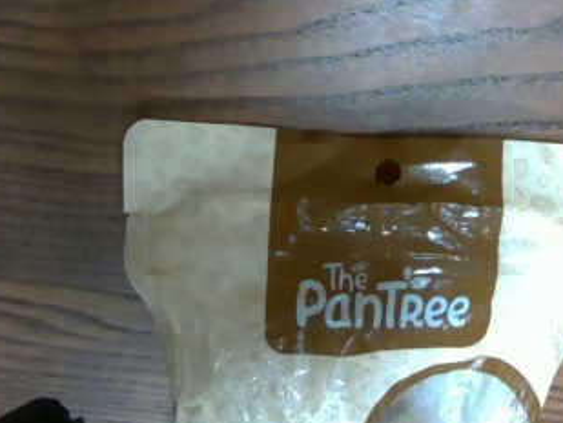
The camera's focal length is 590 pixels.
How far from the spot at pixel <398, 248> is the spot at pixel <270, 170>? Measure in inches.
roughly 1.7in

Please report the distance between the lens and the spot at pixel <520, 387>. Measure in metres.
It's roughly 0.193m from the lens.

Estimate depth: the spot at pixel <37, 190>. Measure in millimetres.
About 195mm from the camera.

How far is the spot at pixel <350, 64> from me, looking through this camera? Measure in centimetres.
Approximately 18.0cm.

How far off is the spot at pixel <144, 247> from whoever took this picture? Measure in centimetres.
18.1cm from the camera.

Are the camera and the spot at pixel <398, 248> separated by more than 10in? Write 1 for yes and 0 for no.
0

